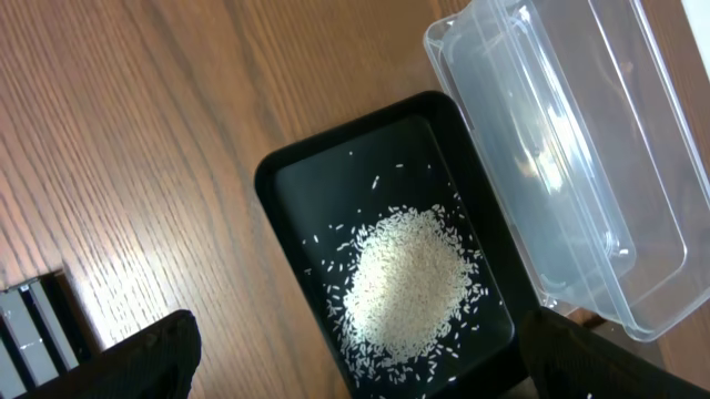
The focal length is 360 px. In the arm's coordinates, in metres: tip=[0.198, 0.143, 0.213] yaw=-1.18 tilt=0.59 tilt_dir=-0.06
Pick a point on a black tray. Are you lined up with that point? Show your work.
Black tray: pixel (316, 175)
Spot straight below the gripper: (284, 257)
Offset right in the image ~ 0.027 m
Offset up in the image ~ 0.069 m
Image right, in the arm's axes = (cos(yaw), sin(yaw)) = (cos(-1.18), sin(-1.18)) = (0.381, -0.925)
Image up, in the arm's axes = (-sin(yaw), cos(yaw)) = (0.925, 0.381)
Move = offset right * image right + offset up * image up = 0.027 * (0.381, -0.925) + 0.069 * (0.925, 0.381) = (0.074, 0.001) m
Target = tip + move = (0.198, 0.143) + (0.074, 0.001) = (0.272, 0.144) m
Distance to move = sqrt(0.074**2 + 0.001**2) = 0.074 m
Lined up (within 0.02 m)? 0.074 >= 0.02, so no
